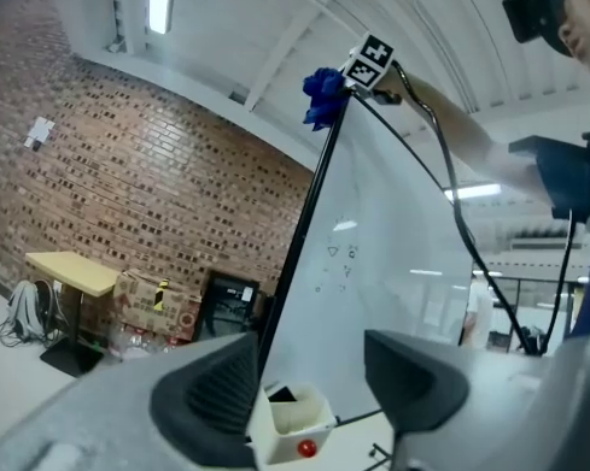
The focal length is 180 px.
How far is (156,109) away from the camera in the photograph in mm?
1279

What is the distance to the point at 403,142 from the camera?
1.744 feet

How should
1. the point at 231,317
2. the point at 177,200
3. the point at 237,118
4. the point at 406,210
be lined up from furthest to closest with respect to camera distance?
the point at 237,118, the point at 177,200, the point at 231,317, the point at 406,210

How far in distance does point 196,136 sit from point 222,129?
26.5 cm

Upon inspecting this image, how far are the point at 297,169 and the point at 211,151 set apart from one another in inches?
35.60

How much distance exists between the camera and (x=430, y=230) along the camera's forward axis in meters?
0.548

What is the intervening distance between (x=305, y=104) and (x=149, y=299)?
6.978ft

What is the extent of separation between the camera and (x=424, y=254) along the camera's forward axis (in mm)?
510

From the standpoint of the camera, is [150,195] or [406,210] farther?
[150,195]

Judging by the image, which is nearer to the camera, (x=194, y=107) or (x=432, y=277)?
(x=432, y=277)

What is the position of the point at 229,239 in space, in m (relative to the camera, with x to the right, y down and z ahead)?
(-0.582, 0.029, 1.594)

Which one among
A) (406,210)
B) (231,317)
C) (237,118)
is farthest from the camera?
(237,118)

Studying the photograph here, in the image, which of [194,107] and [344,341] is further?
[194,107]

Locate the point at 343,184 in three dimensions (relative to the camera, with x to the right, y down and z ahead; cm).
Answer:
(9.9, -10.6, 36.7)

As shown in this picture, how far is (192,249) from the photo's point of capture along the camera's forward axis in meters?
1.435

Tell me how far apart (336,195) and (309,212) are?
76 mm

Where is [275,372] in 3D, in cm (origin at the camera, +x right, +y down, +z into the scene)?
(-3.4, 22.4, 25.4)

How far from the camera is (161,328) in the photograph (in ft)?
3.030

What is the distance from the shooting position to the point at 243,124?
169.2cm

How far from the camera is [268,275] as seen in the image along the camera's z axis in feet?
5.757

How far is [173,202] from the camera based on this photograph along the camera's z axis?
1.375m

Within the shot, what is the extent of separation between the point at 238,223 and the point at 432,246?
58.58 inches

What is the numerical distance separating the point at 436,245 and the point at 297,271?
1.907 feet
